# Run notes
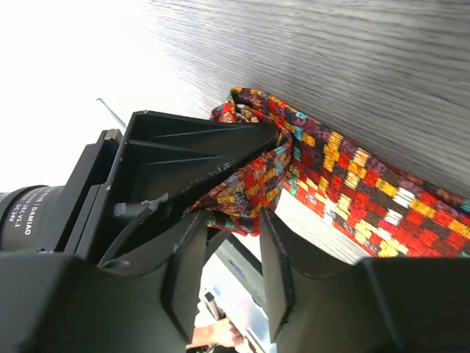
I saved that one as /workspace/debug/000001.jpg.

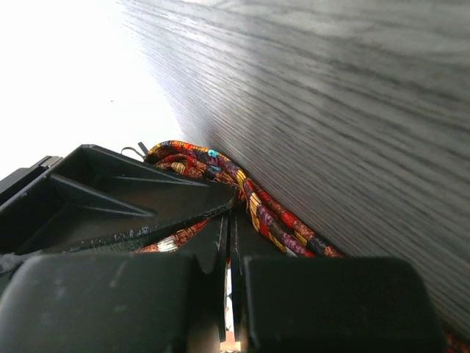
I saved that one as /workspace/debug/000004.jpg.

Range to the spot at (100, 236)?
about 11.7 cm

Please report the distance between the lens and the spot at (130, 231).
about 11.8 cm

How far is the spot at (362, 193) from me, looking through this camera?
about 6.0 cm

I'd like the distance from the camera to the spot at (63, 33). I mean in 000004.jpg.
about 61.0 cm

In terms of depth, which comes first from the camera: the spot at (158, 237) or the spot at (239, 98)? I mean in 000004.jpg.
the spot at (239, 98)

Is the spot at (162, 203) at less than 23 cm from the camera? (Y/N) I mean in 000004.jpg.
Y

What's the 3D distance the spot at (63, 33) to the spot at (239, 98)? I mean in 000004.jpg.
about 70.3 cm

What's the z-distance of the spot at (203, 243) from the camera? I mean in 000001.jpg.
about 14.1 cm

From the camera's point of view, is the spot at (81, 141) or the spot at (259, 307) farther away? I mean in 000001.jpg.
the spot at (81, 141)

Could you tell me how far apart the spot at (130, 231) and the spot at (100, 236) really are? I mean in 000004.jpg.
about 1.2 cm

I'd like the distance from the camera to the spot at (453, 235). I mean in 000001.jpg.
about 10.4 cm

